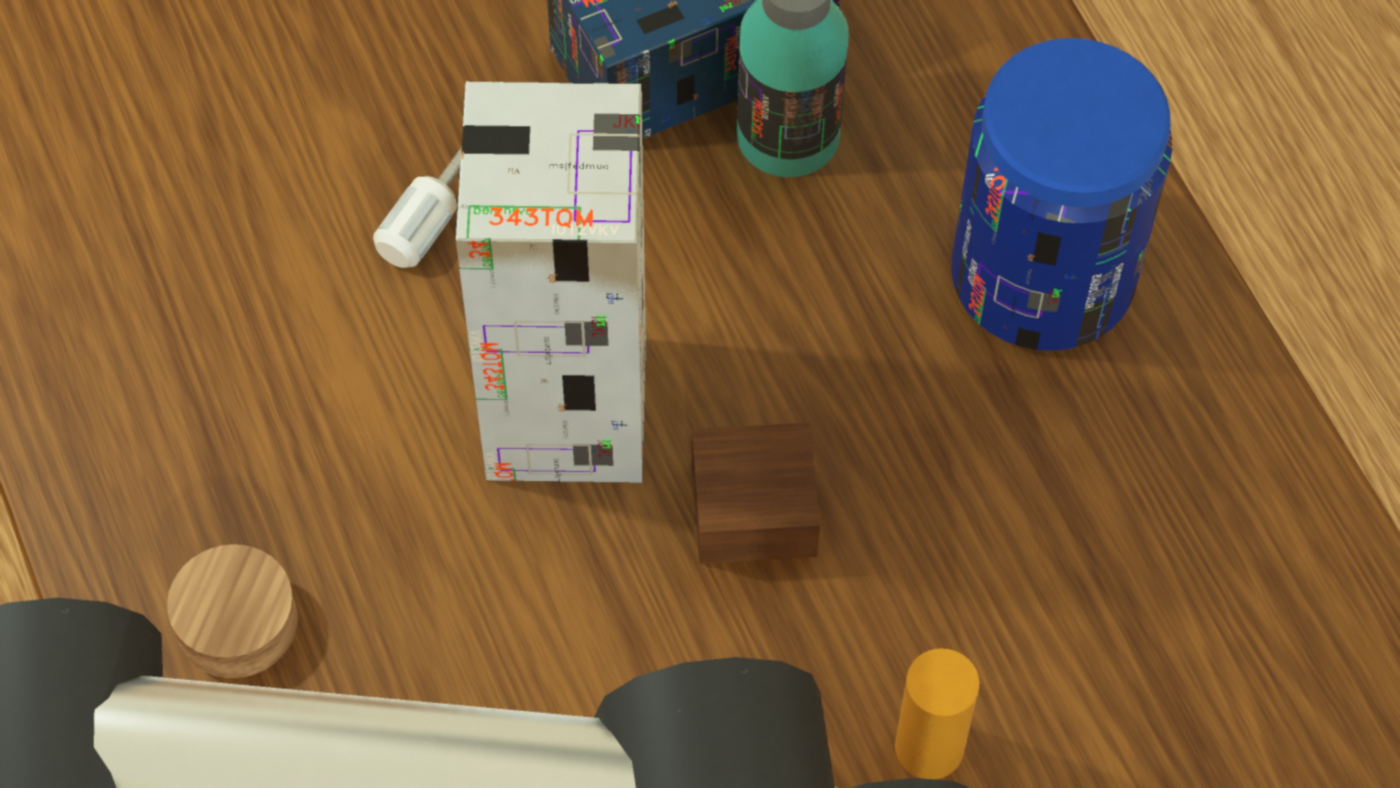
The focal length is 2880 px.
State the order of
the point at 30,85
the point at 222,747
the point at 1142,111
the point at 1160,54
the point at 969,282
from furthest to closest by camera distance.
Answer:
1. the point at 1160,54
2. the point at 30,85
3. the point at 969,282
4. the point at 1142,111
5. the point at 222,747

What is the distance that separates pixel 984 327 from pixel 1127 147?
135 millimetres

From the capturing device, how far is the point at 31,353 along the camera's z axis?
4.211ft

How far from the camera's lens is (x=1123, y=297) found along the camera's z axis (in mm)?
1267

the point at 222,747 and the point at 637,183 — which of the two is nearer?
the point at 222,747

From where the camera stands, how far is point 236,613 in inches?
47.22

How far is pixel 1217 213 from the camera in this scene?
2.36 m

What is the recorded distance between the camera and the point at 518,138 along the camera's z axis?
110.2 centimetres

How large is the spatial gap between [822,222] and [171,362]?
30.1 centimetres

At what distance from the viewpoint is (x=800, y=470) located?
122.4 centimetres

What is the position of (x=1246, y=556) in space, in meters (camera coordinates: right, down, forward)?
(0.235, 0.070, 1.239)

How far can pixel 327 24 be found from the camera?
1.37 meters

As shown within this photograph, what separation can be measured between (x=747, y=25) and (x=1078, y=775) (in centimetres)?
35.6

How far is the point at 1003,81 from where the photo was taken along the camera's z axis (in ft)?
3.93

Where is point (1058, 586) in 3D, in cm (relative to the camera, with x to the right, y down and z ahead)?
(15.3, 8.2, 123.2)

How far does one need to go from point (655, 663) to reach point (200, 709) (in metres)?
0.37

